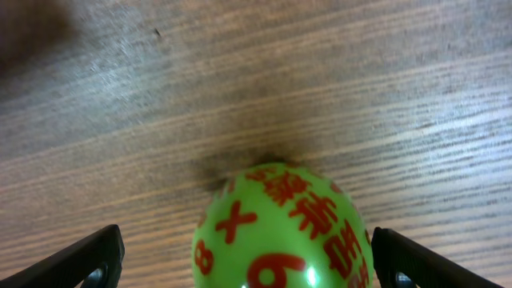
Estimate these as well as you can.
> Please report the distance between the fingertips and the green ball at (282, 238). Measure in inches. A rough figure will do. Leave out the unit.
1
